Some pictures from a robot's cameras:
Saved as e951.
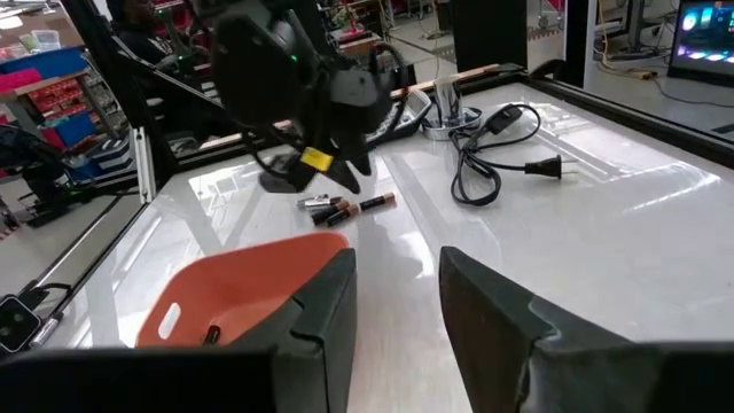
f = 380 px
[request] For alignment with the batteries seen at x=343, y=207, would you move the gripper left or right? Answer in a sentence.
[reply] The side of the gripper that the batteries seen at x=343, y=207 is on is the left.
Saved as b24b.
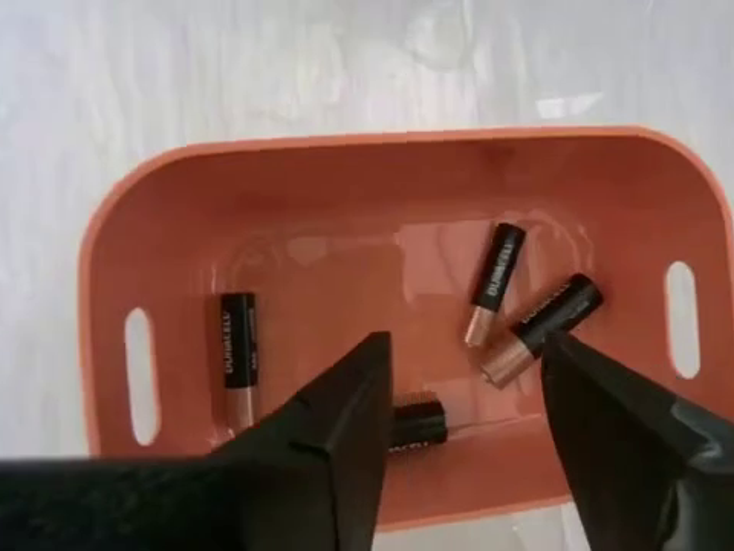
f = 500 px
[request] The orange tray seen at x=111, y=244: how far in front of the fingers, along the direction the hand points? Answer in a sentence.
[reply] Looking down the gripper's axis, the fingertips are behind the orange tray seen at x=111, y=244 by 0.6 cm.
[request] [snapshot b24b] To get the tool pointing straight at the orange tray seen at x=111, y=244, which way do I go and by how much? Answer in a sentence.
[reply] To center the orange tray seen at x=111, y=244 on the tool axis, the gripper moves 7.8 cm left and 2.5 cm up.
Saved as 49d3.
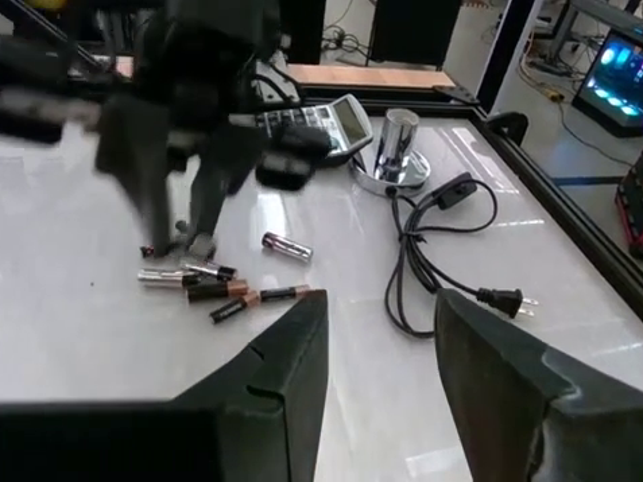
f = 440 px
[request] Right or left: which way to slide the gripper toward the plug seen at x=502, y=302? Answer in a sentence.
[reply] To grasp the plug seen at x=502, y=302, the jaws have to slide right.
